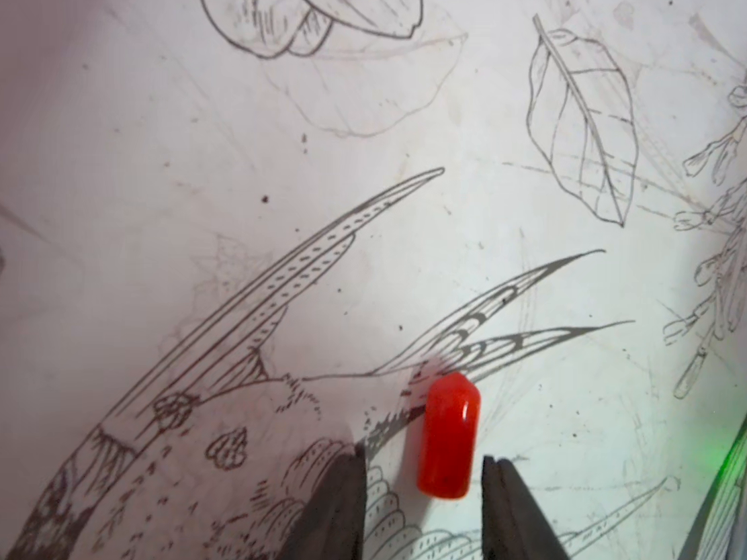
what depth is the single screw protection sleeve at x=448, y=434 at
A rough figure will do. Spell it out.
ten centimetres
